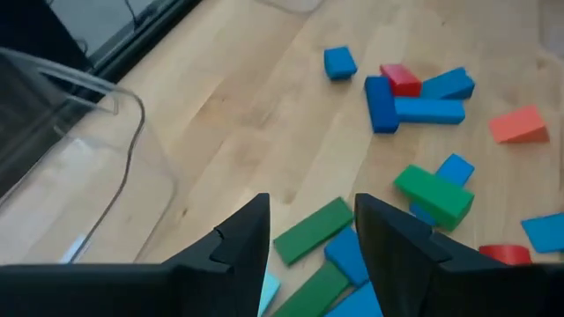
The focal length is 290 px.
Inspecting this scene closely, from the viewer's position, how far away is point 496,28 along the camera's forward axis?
39.9cm

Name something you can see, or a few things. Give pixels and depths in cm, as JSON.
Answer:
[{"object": "green bar", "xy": [311, 231], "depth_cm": 24.6}]

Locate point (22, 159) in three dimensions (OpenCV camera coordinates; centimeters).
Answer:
(-25.9, -0.2, 28.0)

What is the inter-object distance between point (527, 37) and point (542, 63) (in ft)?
0.168

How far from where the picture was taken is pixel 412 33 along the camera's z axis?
39.2 centimetres

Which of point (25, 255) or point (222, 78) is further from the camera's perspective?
point (222, 78)

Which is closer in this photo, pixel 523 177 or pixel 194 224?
pixel 194 224

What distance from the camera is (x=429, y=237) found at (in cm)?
6.9

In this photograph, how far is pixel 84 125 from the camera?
31.2cm

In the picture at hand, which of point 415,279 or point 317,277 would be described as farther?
point 317,277

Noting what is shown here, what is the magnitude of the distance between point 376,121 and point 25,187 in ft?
1.178

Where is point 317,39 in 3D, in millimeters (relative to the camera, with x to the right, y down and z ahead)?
(45, -166, 385)

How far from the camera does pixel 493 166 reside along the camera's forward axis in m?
0.293

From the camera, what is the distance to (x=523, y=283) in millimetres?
38

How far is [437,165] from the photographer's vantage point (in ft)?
0.963

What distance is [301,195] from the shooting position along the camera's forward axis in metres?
0.276

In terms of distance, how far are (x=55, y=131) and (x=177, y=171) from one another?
0.463ft

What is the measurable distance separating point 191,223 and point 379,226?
214 mm
